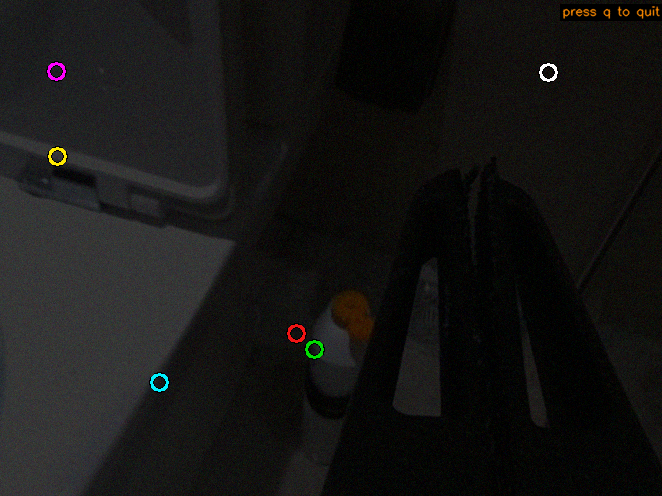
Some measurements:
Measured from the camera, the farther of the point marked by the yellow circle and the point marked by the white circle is the point marked by the white circle.
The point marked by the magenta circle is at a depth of 41.8 centimetres.
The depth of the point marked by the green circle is 67.1 centimetres.
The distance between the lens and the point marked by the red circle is 91.8 centimetres.
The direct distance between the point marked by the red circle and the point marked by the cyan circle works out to 48.4 centimetres.
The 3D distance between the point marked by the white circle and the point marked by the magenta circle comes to 44.9 centimetres.
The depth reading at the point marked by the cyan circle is 43.9 centimetres.
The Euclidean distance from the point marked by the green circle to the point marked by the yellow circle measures 29.7 centimetres.
